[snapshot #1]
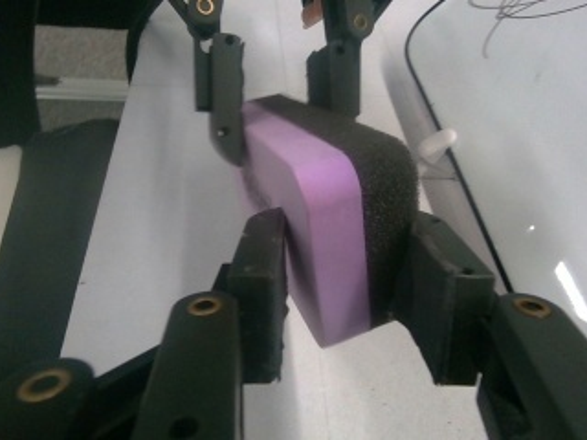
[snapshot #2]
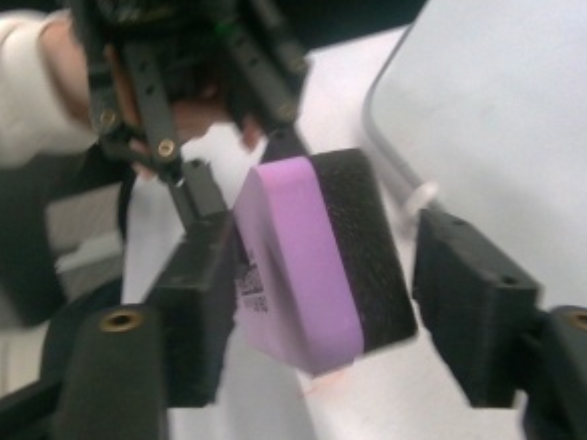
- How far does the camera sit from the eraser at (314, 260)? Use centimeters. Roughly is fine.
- Approximately 9 centimetres.
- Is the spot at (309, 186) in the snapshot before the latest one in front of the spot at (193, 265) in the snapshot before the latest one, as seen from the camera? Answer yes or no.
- Yes.
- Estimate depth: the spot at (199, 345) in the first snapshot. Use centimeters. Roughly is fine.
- Approximately 6 centimetres.
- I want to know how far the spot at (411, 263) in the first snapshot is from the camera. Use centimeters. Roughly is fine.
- Approximately 9 centimetres.
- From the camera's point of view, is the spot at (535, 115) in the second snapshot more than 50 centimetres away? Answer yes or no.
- No.
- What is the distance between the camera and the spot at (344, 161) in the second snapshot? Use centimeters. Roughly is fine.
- Approximately 10 centimetres.
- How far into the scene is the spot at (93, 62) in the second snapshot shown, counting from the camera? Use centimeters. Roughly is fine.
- Approximately 16 centimetres.
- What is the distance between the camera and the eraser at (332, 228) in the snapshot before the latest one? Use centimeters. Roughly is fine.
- Approximately 8 centimetres.
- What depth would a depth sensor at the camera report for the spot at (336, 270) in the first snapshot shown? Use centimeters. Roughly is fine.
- Approximately 9 centimetres.
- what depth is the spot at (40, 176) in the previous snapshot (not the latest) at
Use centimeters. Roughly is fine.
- Approximately 33 centimetres.
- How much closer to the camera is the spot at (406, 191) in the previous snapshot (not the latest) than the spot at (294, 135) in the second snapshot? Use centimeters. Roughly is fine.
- 9 centimetres.
